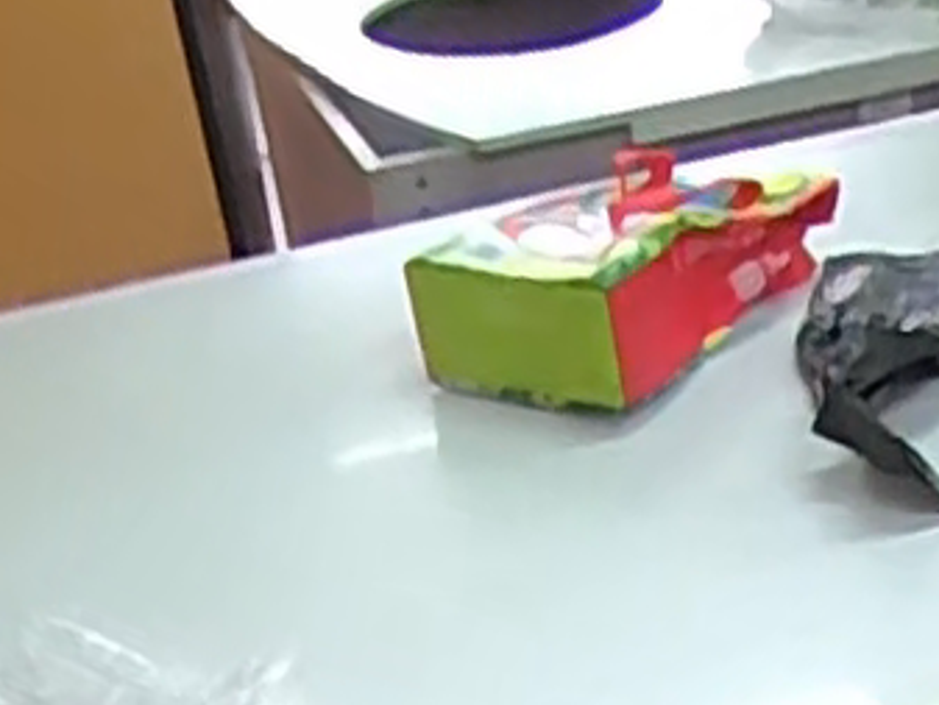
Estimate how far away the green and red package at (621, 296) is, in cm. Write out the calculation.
Edges: (429, 379), (836, 177)
True size: about 32.2 cm
Size in the image = sqrt((836 - 429)^2 + (379 - 177)^2) = 454 px
Focal length: about 1760 px
Distance from the camera = focal length * true size / size in the image = 1760 * 32.2 / 454 = 124.8 cm
